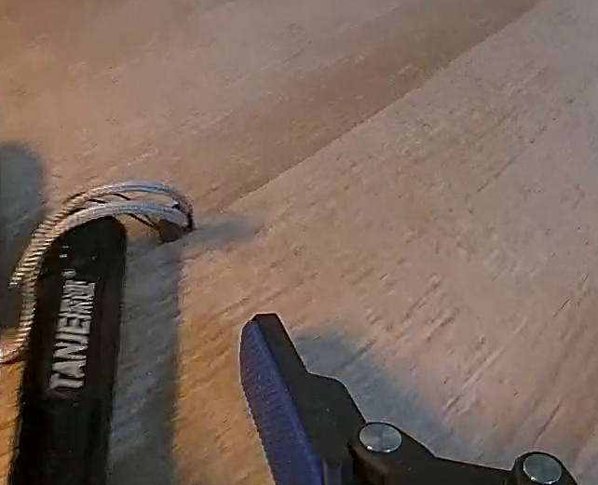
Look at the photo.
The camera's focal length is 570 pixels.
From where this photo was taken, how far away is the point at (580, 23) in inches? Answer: 9.6 inches
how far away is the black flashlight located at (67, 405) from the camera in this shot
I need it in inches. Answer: 4.1 inches
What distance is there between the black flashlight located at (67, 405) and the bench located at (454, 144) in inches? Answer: 5.6 inches
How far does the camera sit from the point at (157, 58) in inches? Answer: 7.6 inches
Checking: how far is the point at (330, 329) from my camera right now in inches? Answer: 5.7 inches
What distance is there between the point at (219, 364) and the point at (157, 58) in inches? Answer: 4.5 inches
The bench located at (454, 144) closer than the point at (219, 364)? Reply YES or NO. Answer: NO
